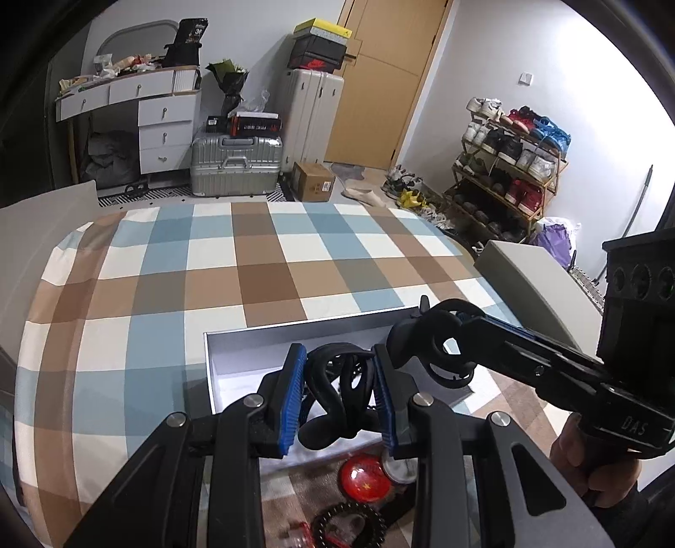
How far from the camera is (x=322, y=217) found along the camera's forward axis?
0.43 meters

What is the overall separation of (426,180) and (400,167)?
37.4 centimetres

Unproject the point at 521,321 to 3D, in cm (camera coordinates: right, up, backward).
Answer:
(33.7, -6.1, -38.9)

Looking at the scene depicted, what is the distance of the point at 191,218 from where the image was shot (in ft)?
1.12

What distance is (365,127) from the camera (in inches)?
74.94

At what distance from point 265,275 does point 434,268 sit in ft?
0.87

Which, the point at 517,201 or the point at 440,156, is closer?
the point at 517,201

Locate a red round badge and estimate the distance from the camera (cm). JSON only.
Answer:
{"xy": [365, 481], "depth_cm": 15.6}

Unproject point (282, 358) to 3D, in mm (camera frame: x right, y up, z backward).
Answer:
(-47, -59, -208)

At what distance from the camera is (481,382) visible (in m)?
0.26

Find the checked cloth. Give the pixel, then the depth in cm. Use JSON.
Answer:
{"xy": [169, 274], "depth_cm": 25.7}

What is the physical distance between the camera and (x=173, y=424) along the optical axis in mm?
61

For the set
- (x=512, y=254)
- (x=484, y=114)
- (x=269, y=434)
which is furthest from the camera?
(x=484, y=114)

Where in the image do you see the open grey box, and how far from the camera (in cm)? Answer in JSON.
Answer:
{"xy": [236, 337], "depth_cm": 16.7}

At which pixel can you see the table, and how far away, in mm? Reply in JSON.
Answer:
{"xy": [450, 269], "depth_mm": 419}

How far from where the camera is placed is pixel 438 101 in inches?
66.45

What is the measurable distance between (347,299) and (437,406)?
234 mm

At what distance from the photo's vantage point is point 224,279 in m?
0.28

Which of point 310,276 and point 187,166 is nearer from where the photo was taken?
point 310,276

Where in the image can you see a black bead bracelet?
(350,527)

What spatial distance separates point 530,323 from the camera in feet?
1.22

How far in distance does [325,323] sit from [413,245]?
305 millimetres
